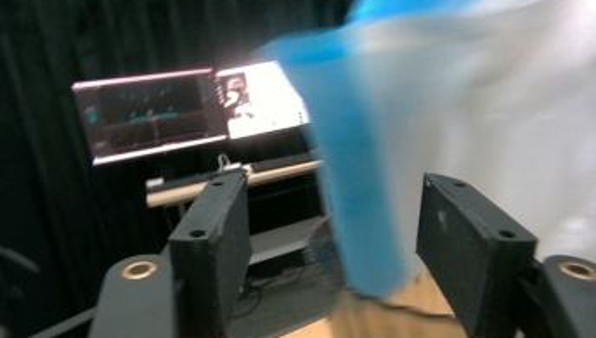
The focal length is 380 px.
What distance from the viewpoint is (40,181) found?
1.728 metres

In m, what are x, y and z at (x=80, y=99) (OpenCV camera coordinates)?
(-0.909, -0.289, 1.571)

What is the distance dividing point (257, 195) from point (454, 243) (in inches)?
75.95

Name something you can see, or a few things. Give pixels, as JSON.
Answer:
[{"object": "blurred blue strip", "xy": [356, 189]}]

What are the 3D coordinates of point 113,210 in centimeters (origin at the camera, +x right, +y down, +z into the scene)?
(-91.2, 20.7, 184.3)

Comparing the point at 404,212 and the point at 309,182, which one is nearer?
the point at 404,212

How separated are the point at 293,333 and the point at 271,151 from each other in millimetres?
1559

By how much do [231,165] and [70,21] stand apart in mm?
1003

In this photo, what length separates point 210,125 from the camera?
179.0 cm

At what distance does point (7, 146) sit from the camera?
58.38 inches

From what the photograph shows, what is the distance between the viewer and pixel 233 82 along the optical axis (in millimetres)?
1817

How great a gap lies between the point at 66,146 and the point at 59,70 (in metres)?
0.355

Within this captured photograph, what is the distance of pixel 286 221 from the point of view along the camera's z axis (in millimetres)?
2061

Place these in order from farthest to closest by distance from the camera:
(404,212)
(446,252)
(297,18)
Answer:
(297,18), (404,212), (446,252)

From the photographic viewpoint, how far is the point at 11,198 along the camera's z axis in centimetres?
138.2

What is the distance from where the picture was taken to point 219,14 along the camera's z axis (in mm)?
2005

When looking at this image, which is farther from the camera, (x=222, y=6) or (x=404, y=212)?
(x=222, y=6)

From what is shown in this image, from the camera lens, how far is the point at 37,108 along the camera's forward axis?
1720mm
